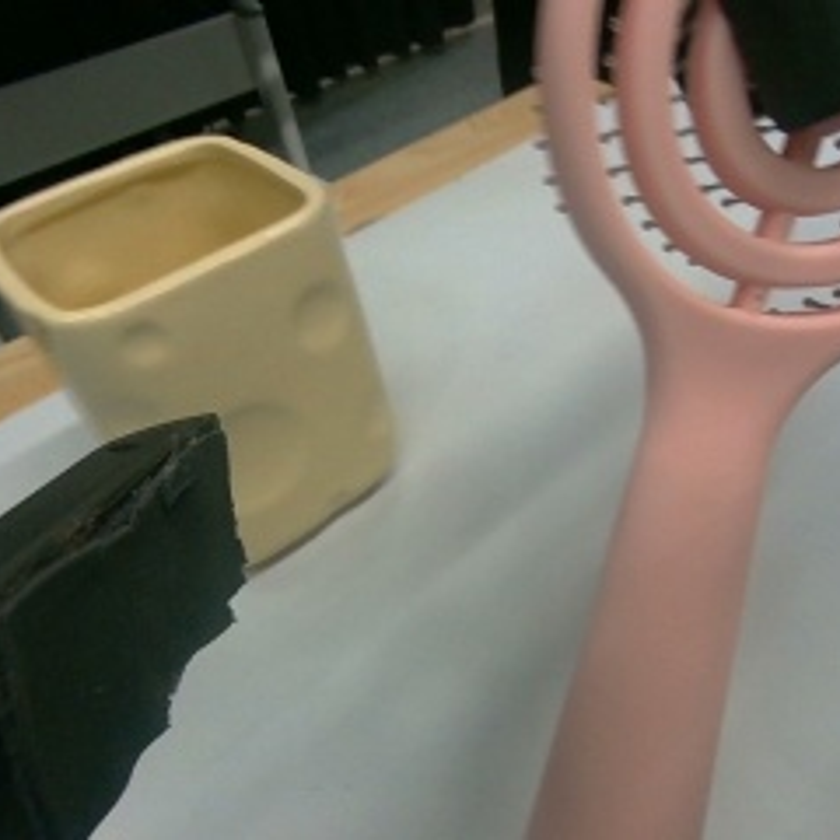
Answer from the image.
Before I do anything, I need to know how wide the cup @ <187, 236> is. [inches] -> That'd be about 3.2 inches.
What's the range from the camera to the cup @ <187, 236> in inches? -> Maybe 10.2 inches.
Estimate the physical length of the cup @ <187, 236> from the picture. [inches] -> It's about 5.1 inches long.
